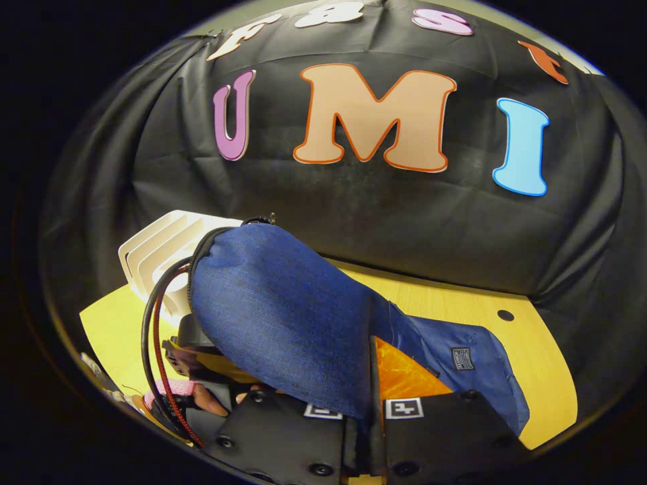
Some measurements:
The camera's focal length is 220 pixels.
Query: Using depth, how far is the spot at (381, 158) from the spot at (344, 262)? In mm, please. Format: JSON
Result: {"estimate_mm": 313}
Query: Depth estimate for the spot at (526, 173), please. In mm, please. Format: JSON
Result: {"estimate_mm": 313}
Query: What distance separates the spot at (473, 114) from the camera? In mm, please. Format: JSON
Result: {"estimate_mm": 312}
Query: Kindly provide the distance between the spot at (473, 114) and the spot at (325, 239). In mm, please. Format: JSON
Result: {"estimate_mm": 504}
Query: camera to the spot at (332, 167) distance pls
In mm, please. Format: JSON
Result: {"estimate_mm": 459}
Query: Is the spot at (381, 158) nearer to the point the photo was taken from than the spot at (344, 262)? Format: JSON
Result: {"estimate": true}
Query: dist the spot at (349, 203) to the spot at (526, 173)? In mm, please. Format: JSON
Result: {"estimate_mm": 445}
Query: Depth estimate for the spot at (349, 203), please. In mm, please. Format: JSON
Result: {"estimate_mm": 484}
